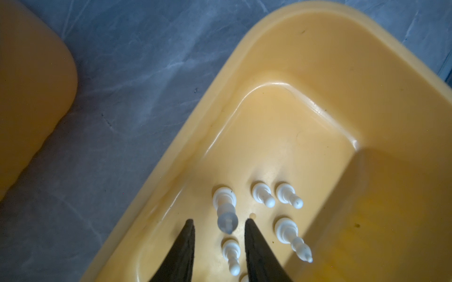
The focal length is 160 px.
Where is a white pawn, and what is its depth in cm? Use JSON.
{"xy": [286, 195], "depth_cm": 13.1}
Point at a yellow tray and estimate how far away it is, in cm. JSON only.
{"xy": [322, 111], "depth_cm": 13.9}
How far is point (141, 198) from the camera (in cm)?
6.9
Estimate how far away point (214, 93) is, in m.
0.071
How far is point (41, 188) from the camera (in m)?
0.130
